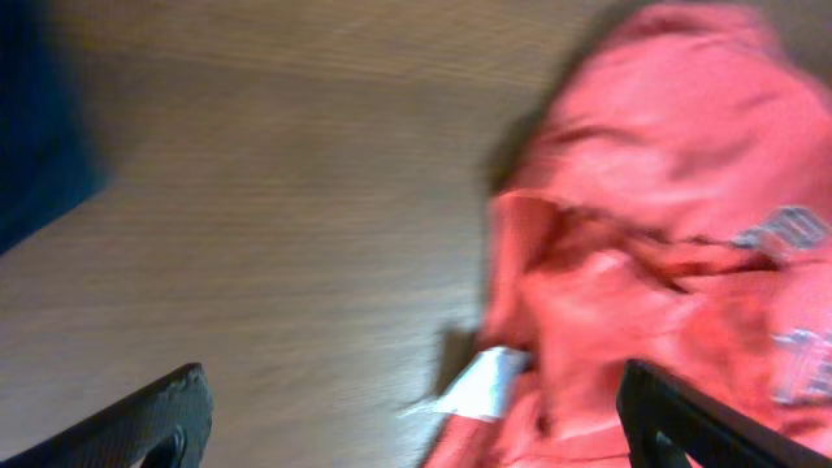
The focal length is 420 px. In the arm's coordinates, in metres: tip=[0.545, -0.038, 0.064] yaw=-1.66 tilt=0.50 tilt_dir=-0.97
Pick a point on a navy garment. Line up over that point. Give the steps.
Navy garment: pixel (50, 176)
Going straight down, the gripper lands at: (343, 298)
Error right in the picture ≈ -0.080 m
Error up in the picture ≈ 0.045 m
Picture right, in the arm's axes = (cos(yaw), sin(yaw)) = (cos(-1.66), sin(-1.66)) = (-0.089, -0.996)
Picture up, in the arm's axes = (-sin(yaw), cos(yaw)) = (0.996, -0.089)
Move = error right × picture right + error up × picture up = -0.080 × (-0.089, -0.996) + 0.045 × (0.996, -0.089) = (0.052, 0.076) m
New position = tip + move = (0.545, -0.038) + (0.052, 0.076) = (0.597, 0.038) m
Length of the move = √(0.052² + 0.076²) = 0.092 m
Lined up before the move (within 0.02 m)? 0.092 ≥ 0.02, so no
